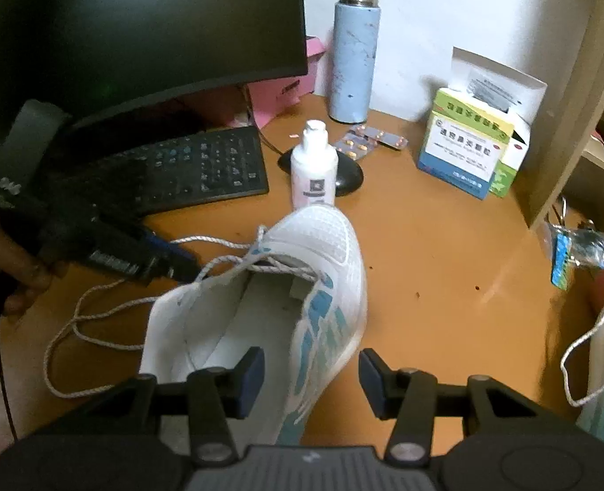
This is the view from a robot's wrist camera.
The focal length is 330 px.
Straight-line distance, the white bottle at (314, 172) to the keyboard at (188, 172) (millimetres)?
171 millimetres
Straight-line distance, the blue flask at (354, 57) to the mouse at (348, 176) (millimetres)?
194 millimetres
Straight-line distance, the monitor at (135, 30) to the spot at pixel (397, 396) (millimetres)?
393 millimetres
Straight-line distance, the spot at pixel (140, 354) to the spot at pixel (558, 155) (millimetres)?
505 millimetres
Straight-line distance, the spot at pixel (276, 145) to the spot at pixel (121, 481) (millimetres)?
456 millimetres
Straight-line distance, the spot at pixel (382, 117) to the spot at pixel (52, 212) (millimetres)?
503 millimetres
